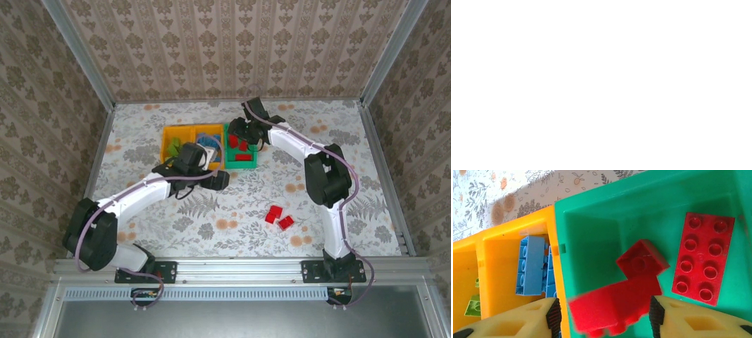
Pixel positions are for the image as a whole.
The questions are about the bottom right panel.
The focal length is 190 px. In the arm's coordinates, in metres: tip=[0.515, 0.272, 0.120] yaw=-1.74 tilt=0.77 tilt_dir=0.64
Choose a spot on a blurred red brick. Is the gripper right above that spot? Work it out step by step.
Blurred red brick: pixel (616, 306)
Spot straight below the gripper: (615, 300)
Gap right in the image: about 0.001 m
Gap up in the image: about -0.002 m
Image right, in the arm's axes = (cos(yaw), sin(yaw)) = (cos(-1.74), sin(-1.74)) = (-0.168, -0.986)
Image up, in the arm's axes = (-sin(yaw), cos(yaw)) = (0.986, -0.168)
Move = gap right * image right + gap up * image up = 0.001 * (-0.168, -0.986) + (-0.002) * (0.986, -0.168) = (-0.002, -0.001) m
Goal = tip + move = (0.515, 0.272) + (-0.002, -0.001) = (0.513, 0.271) m
Length of the move = sqrt((-0.002)^2 + (-0.001)^2) = 0.002 m
Lined up (within 0.02 m)? 0.002 < 0.02, so yes
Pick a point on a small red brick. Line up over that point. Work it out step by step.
Small red brick: pixel (643, 262)
Spot straight below the gripper: (615, 300)
Gap right in the image: about -0.012 m (as if seen from straight overhead; perspective puts the point's pixel right of the landing spot)
Gap up in the image: about 0.015 m
Image right, in the arm's axes = (cos(yaw), sin(yaw)) = (cos(-1.74), sin(-1.74)) = (-0.168, -0.986)
Image up, in the arm's axes = (-sin(yaw), cos(yaw)) = (0.986, -0.168)
Move = gap right * image right + gap up * image up = -0.012 * (-0.168, -0.986) + 0.015 * (0.986, -0.168) = (0.017, 0.009) m
Goal = tip + move = (0.515, 0.272) + (0.017, 0.009) = (0.532, 0.281) m
Length of the move = sqrt(0.017^2 + 0.009^2) = 0.019 m
Already lined up (within 0.02 m)? 0.019 < 0.02, so yes
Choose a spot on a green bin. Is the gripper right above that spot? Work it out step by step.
Green bin: pixel (591, 232)
Spot straight below the gripper: (615, 300)
Gap right in the image: about -0.041 m
Gap up in the image: about 0.040 m
Image right, in the arm's axes = (cos(yaw), sin(yaw)) = (cos(-1.74), sin(-1.74)) = (-0.168, -0.986)
Image up, in the arm's axes = (-sin(yaw), cos(yaw)) = (0.986, -0.168)
Move = gap right * image right + gap up * image up = -0.041 * (-0.168, -0.986) + 0.040 * (0.986, -0.168) = (0.046, 0.034) m
Goal = tip + move = (0.515, 0.272) + (0.046, 0.034) = (0.561, 0.306) m
Length of the move = sqrt(0.046^2 + 0.034^2) = 0.057 m
Lined up (within 0.02 m)? 0.057 >= 0.02, so no
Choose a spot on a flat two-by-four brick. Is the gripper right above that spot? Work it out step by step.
Flat two-by-four brick: pixel (703, 257)
Spot straight below the gripper: (615, 300)
Gap right in the image: about 0.033 m
Gap up in the image: about 0.020 m
Image right, in the arm's axes = (cos(yaw), sin(yaw)) = (cos(-1.74), sin(-1.74)) = (-0.168, -0.986)
Image up, in the arm's axes = (-sin(yaw), cos(yaw)) = (0.986, -0.168)
Move = gap right * image right + gap up * image up = 0.033 * (-0.168, -0.986) + 0.020 * (0.986, -0.168) = (0.014, -0.036) m
Goal = tip + move = (0.515, 0.272) + (0.014, -0.036) = (0.529, 0.236) m
Length of the move = sqrt(0.014^2 + (-0.036)^2) = 0.039 m
Lined up (within 0.02 m)? 0.039 >= 0.02, so no
